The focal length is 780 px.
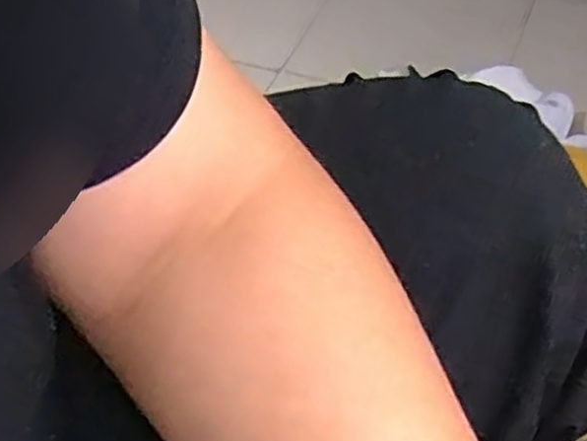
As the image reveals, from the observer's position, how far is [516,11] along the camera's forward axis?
1.159m

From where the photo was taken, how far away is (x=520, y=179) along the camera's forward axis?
1.045 feet

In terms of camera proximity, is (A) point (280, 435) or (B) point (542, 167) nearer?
(A) point (280, 435)

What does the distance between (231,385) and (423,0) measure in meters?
1.105

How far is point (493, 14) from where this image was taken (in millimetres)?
1203

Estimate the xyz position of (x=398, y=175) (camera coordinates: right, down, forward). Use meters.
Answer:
(0.047, -0.020, 0.347)

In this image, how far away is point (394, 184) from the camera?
348 mm

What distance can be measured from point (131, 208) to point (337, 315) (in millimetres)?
71

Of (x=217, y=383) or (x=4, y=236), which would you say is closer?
(x=217, y=383)

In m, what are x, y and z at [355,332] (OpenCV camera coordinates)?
(0.020, 0.035, 0.248)

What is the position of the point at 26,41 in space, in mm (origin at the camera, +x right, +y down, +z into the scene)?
(-88, -59, 262)

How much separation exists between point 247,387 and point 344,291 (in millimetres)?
41

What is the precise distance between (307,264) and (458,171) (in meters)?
0.115

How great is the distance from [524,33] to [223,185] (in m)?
1.066

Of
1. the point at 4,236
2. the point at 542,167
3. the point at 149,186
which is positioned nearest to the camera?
the point at 149,186

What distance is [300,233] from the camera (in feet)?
0.820

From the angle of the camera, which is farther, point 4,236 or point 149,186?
point 4,236

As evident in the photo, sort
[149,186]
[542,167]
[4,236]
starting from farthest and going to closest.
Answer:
1. [542,167]
2. [4,236]
3. [149,186]

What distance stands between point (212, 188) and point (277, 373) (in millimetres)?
60

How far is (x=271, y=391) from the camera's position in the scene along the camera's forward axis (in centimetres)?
24.0

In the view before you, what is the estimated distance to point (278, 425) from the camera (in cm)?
24.0

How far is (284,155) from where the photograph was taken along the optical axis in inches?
10.46

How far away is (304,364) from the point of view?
0.241m
